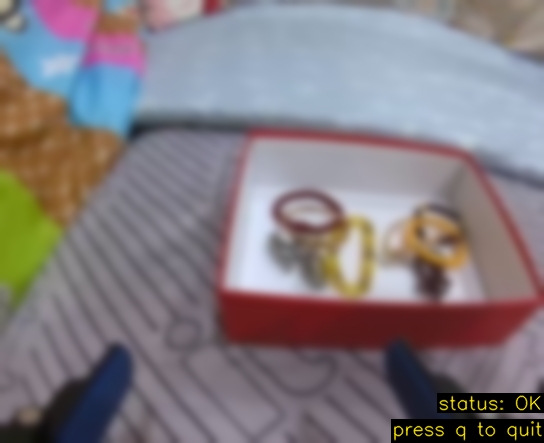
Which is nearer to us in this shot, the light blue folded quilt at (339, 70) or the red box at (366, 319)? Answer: the red box
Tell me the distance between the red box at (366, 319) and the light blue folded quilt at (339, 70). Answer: 467 millimetres
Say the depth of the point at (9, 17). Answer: 303 millimetres
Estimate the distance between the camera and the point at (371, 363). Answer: 219 millimetres
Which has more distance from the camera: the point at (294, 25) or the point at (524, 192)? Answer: the point at (294, 25)
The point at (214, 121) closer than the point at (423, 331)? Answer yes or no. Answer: no
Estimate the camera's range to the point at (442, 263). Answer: 265 millimetres
